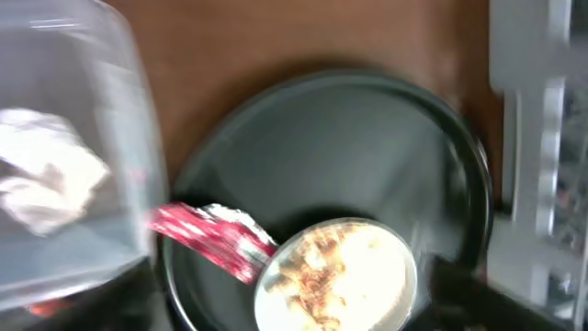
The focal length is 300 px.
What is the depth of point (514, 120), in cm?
30.4
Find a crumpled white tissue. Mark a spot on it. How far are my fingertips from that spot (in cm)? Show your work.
Where the fingertips would meet: at (291, 271), depth ≈ 9.5 cm
Crumpled white tissue: at (46, 179), depth ≈ 26.0 cm
Forward = object depth - fingertip depth = 26.0 - 9.5 = 16.5 cm
Right of the fingertips ≈ -21.8 cm
Down from the fingertips ≈ -2.2 cm
Distance = √(forward² + right² + down²) = √(16.5² + (-21.8)² + (-2.2)²) = 27.4 cm
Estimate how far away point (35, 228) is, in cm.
26.7
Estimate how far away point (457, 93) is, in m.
0.32
